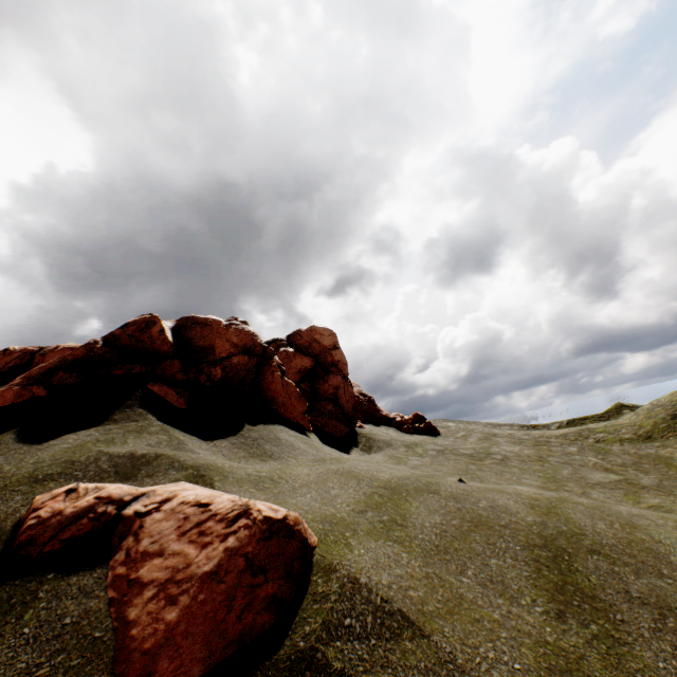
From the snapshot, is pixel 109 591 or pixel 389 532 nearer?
pixel 109 591

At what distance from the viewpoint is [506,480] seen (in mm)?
14852

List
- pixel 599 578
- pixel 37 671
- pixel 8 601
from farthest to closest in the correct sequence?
pixel 599 578
pixel 8 601
pixel 37 671

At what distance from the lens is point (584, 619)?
17.5 feet

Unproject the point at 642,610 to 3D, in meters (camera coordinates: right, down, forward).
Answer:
(5.16, 4.62, 5.74)

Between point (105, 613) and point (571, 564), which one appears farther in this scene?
point (571, 564)

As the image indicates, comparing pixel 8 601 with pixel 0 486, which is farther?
pixel 0 486

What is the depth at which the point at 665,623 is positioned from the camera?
556 cm

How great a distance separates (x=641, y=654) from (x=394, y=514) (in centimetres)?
402

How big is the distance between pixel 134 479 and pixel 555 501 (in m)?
11.0

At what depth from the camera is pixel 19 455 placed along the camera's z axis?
26.0 ft

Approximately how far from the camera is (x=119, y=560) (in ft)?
15.8

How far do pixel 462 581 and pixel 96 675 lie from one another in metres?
4.99

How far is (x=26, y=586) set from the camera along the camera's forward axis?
4.58 m

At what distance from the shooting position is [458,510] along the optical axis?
312 inches

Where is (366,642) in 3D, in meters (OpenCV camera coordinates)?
(0.32, 3.43, 3.81)

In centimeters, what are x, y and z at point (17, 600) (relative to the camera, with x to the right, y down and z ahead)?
(-417, 340, 440)

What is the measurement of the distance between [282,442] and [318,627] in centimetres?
853

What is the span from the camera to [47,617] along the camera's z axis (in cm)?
414

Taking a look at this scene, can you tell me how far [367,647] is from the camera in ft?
12.3

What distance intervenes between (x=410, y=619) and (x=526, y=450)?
20.3 m

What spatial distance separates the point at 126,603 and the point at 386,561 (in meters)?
3.59

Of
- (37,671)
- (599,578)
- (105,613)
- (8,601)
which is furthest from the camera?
(599,578)
